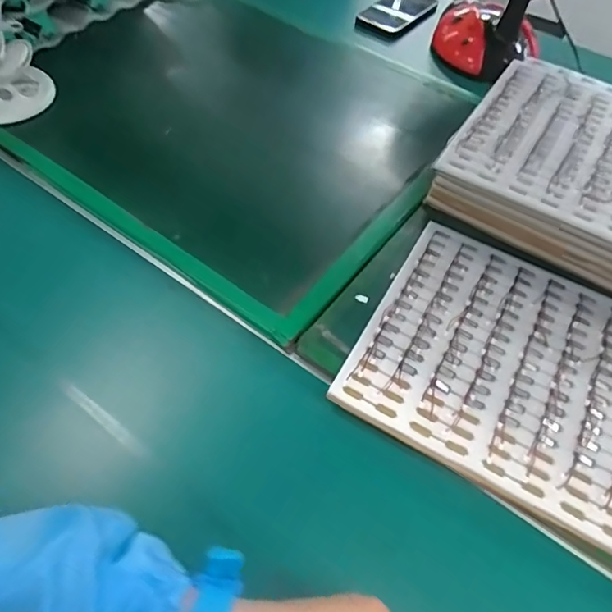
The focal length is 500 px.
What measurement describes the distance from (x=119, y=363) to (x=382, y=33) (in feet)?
3.699

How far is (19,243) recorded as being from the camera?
1.000 m

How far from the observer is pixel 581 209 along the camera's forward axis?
46.5cm

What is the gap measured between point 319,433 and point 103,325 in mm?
671

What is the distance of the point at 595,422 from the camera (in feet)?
1.386

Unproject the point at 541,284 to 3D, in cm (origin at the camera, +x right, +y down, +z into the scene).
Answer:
(23.5, -2.1, 50.4)

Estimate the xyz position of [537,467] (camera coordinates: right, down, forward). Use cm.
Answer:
(18.2, 12.7, 39.5)

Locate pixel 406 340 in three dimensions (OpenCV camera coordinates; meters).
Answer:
(0.091, 0.032, 0.454)

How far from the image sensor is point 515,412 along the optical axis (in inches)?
16.59

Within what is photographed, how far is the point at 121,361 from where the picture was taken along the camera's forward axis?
146.7 cm

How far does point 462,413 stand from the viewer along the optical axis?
41.7cm

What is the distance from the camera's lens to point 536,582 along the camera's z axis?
0.643m

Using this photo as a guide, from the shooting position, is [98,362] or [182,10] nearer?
[182,10]

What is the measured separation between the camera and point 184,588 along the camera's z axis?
0.277 m

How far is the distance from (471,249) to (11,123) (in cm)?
54.9

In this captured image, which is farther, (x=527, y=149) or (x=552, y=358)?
(x=527, y=149)

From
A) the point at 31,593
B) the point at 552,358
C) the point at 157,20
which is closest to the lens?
the point at 31,593

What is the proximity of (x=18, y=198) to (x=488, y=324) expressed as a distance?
0.855 metres

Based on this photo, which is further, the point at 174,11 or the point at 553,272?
the point at 174,11

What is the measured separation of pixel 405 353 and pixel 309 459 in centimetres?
75.8

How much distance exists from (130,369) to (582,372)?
4.328 ft

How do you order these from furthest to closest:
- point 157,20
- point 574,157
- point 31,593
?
1. point 157,20
2. point 574,157
3. point 31,593

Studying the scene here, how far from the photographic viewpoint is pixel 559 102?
552mm
